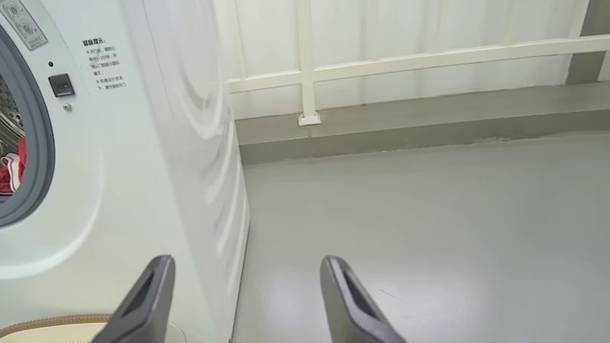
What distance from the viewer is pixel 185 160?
1.536 ft

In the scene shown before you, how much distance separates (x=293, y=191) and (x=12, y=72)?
2.727 ft

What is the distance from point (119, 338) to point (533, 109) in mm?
1463

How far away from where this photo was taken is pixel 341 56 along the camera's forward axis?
55.38 inches

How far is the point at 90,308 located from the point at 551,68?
65.52 inches

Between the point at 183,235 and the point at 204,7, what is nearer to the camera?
the point at 183,235

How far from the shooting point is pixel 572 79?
5.039 feet

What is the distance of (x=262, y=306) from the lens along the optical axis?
2.330ft

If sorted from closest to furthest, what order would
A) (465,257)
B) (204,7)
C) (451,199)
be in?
(204,7) → (465,257) → (451,199)

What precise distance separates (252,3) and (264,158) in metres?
0.516

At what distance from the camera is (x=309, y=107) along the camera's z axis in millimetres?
1401

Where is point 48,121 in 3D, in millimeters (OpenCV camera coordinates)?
(-295, -61, 394)

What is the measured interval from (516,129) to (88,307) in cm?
129.6

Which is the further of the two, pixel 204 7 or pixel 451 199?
pixel 451 199

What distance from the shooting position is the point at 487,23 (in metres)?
1.370

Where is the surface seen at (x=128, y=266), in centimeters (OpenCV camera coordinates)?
(-24.4, 12.8, 46.6)

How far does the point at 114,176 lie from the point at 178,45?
0.193 metres

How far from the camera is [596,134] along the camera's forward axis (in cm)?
129.6

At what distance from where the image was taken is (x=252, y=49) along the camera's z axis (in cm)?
139.1

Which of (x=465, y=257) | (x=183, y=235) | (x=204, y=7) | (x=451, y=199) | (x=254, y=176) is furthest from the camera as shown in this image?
(x=254, y=176)

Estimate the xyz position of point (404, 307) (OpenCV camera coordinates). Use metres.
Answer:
(0.185, 0.255, 0.702)

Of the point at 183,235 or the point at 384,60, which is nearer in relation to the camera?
the point at 183,235

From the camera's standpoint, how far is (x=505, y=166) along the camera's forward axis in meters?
1.162
